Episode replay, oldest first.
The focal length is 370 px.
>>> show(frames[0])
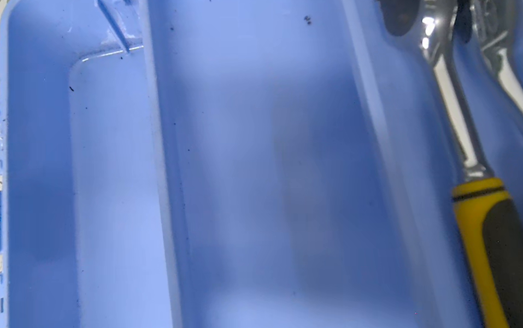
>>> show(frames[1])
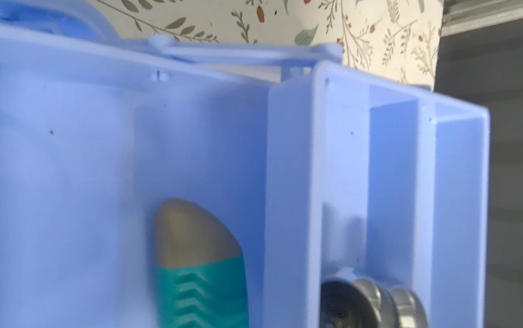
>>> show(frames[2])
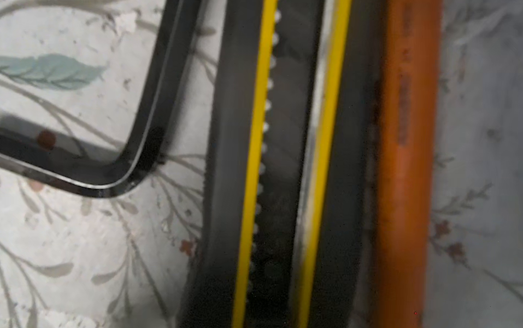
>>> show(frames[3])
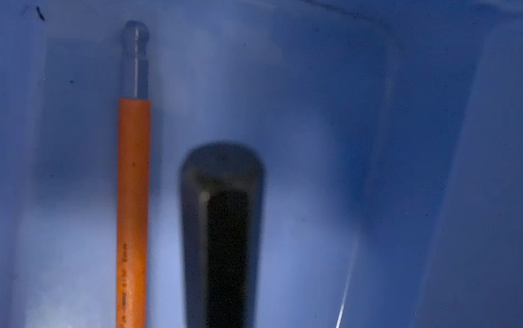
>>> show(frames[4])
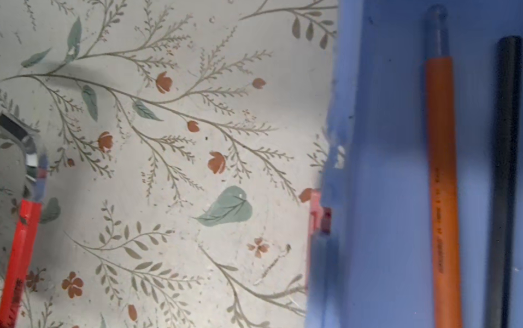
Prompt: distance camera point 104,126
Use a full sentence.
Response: Measured from the camera, point 104,126 is 225 mm away.

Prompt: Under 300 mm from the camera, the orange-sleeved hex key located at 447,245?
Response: yes

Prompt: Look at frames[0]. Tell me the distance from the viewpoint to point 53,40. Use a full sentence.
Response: The distance from the camera to point 53,40 is 245 mm.

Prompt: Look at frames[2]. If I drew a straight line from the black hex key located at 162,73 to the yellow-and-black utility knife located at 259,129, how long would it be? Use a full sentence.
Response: Measured in 3D, the distance from the black hex key located at 162,73 to the yellow-and-black utility knife located at 259,129 is 27 mm.

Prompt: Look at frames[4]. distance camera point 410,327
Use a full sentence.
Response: Along the camera's viewing axis, point 410,327 is 182 mm out.

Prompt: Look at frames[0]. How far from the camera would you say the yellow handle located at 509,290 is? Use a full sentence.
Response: Seen from the camera, the yellow handle located at 509,290 lies at a depth of 121 mm.

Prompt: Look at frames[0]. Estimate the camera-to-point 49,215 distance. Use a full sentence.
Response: The depth of point 49,215 is 218 mm.

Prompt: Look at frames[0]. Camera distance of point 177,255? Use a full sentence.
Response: Point 177,255 has a depth from the camera of 150 mm.

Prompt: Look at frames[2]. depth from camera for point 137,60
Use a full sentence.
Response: In camera coordinates, point 137,60 has a depth of 87 mm.

